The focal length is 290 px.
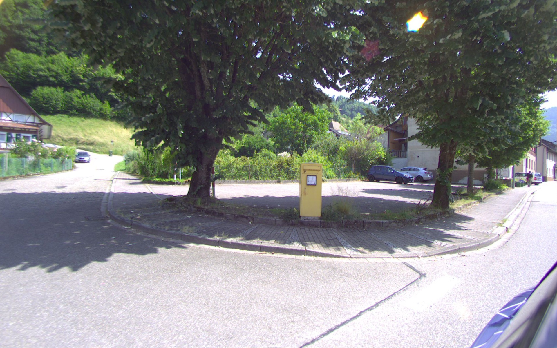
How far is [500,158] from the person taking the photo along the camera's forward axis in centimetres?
2083

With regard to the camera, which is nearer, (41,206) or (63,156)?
(41,206)

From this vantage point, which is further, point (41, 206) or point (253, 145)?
point (253, 145)

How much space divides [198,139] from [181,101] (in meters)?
1.14

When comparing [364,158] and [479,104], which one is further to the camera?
[364,158]

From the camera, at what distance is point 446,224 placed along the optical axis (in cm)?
753

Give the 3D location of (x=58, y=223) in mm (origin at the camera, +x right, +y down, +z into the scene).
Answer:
(-4676, 1104, 6223)

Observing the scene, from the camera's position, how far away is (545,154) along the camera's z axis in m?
55.9

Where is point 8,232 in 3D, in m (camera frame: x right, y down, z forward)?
(-5.08, 1.13, 5.49)

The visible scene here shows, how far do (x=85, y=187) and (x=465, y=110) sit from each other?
48.7 feet

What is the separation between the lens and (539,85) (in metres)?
9.22

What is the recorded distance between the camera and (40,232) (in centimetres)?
561

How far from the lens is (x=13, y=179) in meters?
15.6

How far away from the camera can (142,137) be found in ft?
26.5

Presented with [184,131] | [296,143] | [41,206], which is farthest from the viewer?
[296,143]

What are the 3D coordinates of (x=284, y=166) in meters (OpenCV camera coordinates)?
(0.64, -0.26, 19.80)

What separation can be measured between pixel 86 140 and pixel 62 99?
1875cm

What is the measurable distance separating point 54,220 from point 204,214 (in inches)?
130

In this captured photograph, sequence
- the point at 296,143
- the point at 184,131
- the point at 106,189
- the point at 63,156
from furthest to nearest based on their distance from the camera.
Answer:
1. the point at 296,143
2. the point at 63,156
3. the point at 106,189
4. the point at 184,131

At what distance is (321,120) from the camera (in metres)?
48.3

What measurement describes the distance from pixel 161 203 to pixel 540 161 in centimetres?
7331

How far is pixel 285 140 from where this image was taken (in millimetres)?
46000

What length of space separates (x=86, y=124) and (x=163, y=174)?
63488 millimetres
